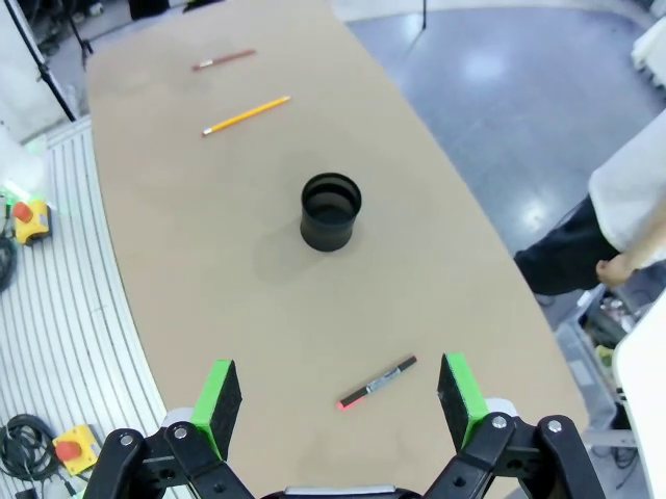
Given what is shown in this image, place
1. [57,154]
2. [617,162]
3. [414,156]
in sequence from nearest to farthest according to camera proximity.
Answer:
[414,156] < [617,162] < [57,154]

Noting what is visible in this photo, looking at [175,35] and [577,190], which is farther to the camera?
[577,190]

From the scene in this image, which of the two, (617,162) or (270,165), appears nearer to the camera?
(270,165)

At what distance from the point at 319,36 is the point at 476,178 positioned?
4.225ft

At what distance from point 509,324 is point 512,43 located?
260.5 cm

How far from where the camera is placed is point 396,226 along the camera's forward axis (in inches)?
23.87

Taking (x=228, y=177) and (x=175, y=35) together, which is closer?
(x=228, y=177)

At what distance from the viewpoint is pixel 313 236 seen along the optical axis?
21.56 inches

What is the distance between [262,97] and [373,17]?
2024 mm

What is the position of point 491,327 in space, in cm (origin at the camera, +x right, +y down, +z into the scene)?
(25.3, 11.1, 56.2)

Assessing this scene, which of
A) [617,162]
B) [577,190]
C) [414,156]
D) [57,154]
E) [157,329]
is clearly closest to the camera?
[157,329]

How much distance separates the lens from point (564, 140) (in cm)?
196.6

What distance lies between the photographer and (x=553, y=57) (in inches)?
89.29

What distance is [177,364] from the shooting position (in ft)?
1.665

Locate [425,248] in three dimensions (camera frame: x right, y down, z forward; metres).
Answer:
(0.148, -0.016, 0.597)

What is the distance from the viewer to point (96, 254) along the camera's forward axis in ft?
2.247

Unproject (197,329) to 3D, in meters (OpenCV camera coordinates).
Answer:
(-0.201, 0.104, 0.527)

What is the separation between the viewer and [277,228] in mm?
589

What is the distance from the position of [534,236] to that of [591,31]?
2714mm

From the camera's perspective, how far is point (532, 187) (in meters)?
1.809

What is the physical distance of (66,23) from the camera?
1995 mm

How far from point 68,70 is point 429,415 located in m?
2.755

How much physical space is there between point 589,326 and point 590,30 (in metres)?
3.084
